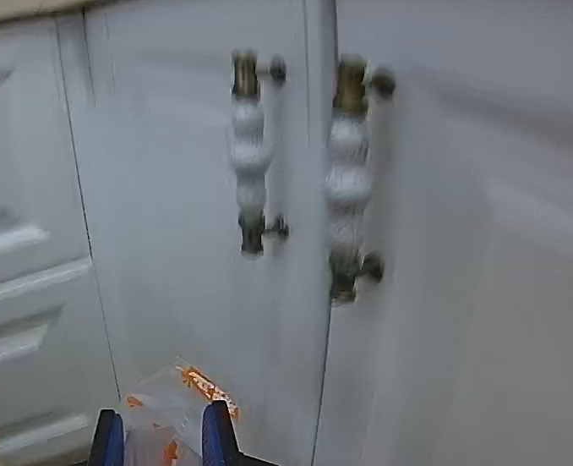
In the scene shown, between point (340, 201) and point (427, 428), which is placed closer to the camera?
point (340, 201)

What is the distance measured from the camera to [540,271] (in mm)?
190

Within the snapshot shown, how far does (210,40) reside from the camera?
0.333m

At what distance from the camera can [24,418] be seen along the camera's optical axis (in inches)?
25.29

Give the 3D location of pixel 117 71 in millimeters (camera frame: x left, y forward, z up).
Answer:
(162, 489, 167)

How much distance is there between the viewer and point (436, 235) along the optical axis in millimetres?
233

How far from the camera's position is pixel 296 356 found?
0.352 meters

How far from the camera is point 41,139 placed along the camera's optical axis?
0.546 metres

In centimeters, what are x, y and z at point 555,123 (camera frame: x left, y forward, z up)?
(-10.0, 16.9, 4.1)

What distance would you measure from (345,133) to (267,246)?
134 millimetres

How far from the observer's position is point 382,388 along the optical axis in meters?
0.285

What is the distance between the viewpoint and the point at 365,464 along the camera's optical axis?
1.025 ft

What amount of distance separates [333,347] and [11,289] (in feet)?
1.487

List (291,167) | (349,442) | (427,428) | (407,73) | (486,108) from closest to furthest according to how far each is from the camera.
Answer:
(486,108), (407,73), (427,428), (291,167), (349,442)

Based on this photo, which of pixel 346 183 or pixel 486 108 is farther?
pixel 346 183

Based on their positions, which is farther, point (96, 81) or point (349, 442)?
point (96, 81)

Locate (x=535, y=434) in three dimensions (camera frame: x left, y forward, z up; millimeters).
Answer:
(-115, 200, -82)

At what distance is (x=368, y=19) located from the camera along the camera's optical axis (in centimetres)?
22.9

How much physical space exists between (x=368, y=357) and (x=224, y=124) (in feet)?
0.586

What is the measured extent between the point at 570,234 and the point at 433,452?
14.4 cm

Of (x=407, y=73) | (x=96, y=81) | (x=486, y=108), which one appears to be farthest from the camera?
(x=96, y=81)

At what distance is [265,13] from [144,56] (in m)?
0.195

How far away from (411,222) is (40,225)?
0.489 m
